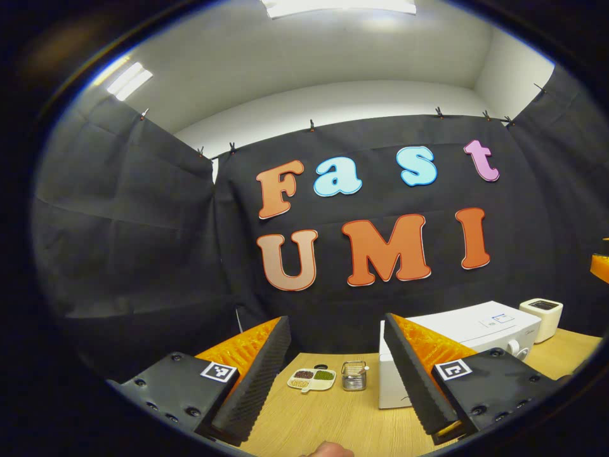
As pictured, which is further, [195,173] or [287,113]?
[287,113]

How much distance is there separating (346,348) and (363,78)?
3.04 m

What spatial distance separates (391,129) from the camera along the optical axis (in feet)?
3.11

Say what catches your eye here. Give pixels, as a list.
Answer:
- light wooden bench (332, 425)

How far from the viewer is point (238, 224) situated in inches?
42.92

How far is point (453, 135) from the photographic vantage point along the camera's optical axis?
79.4 centimetres

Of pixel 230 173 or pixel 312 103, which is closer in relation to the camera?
pixel 230 173

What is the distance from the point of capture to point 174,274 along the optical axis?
72.3 centimetres

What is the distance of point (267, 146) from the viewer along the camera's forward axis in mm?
1207

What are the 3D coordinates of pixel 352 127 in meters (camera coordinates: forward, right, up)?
(1.043, 0.263, 0.680)

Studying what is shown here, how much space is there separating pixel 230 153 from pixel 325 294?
47.78 inches

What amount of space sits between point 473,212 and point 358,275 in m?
0.63

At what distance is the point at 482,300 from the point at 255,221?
1.18 m

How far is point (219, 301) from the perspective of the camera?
0.89 m

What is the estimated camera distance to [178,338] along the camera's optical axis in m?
0.59

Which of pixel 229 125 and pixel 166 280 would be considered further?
pixel 229 125

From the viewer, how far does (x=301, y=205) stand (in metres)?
0.97

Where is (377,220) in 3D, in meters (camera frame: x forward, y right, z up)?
(0.833, 0.312, 0.040)
